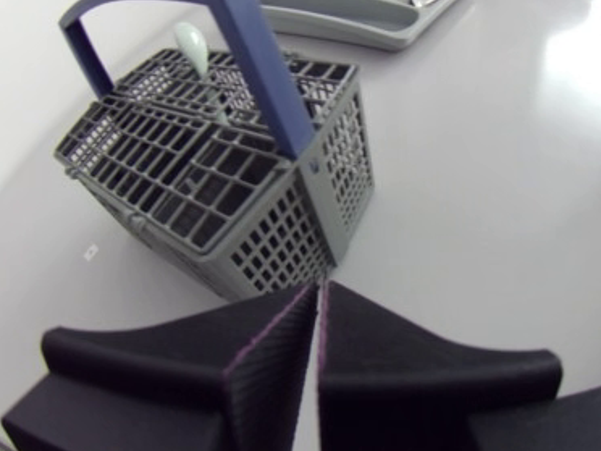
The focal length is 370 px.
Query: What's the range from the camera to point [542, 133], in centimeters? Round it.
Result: It's about 28 centimeters away.
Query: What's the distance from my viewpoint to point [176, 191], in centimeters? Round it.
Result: Estimated at 18 centimeters.
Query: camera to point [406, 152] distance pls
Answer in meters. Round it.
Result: I'd say 0.31 meters.
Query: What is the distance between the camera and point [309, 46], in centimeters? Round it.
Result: It's 47 centimeters away.
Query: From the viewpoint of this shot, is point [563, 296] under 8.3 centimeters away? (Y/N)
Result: N.
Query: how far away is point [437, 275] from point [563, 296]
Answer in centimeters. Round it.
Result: Best guess: 10 centimeters.
